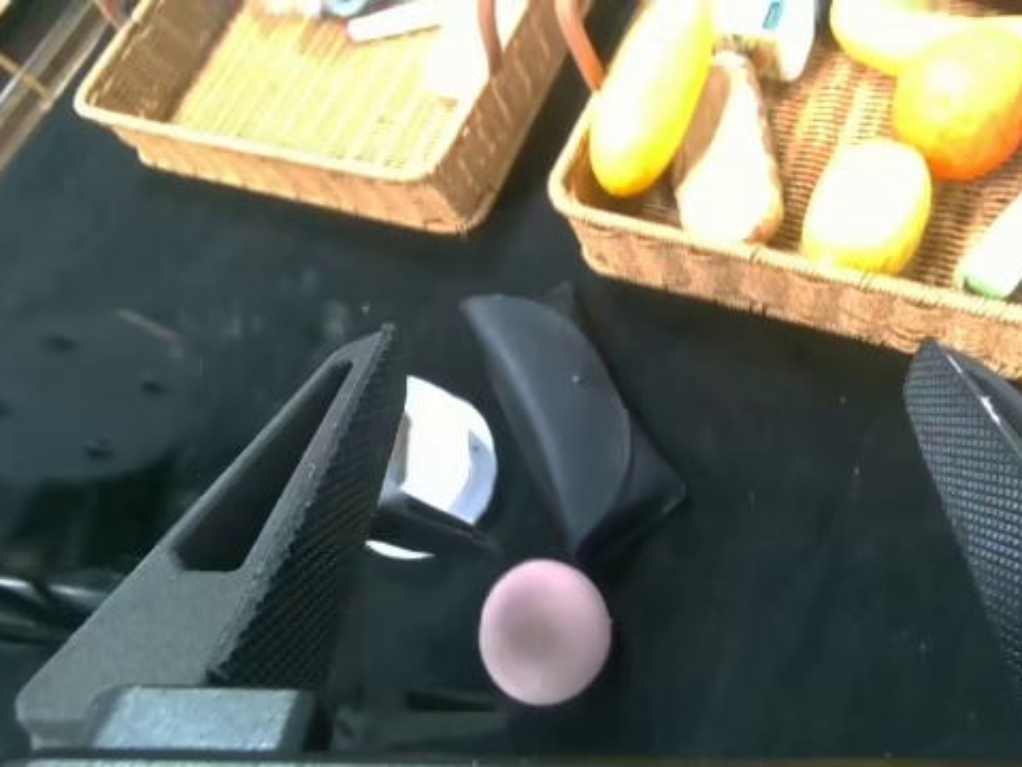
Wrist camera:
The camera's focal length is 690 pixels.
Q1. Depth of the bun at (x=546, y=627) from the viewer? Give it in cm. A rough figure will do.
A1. I'd estimate 34 centimetres.

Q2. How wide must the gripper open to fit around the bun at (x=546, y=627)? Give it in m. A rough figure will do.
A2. roughly 0.07 metres

